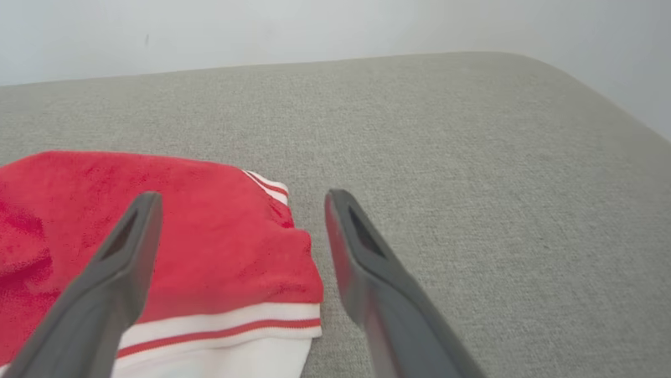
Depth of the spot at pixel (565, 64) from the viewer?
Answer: 68.4 centimetres.
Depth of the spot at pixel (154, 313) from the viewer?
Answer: 17.1 centimetres.
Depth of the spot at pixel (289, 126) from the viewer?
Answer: 32.3 centimetres.
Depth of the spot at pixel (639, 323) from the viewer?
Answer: 20.9 centimetres.
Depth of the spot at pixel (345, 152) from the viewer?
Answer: 30.0 centimetres.
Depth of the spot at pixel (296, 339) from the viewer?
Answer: 18.9 centimetres.
